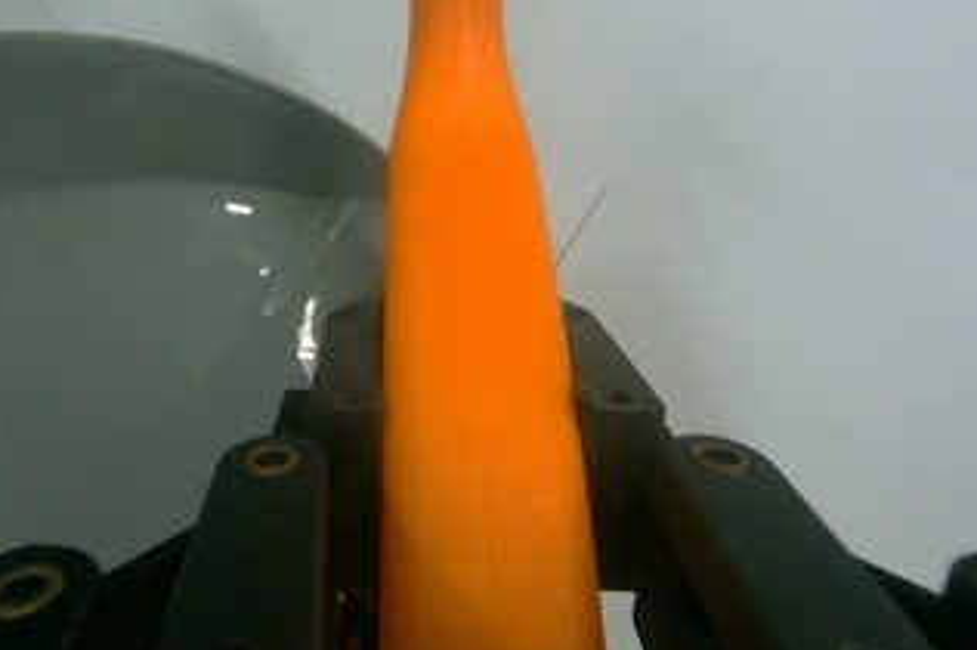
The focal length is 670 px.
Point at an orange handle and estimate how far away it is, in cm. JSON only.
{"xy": [490, 558], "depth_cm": 7.2}
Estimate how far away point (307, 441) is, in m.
0.077
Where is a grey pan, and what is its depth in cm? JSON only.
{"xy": [60, 221], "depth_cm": 17.3}
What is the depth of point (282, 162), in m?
0.182
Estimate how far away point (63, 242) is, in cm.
17.0
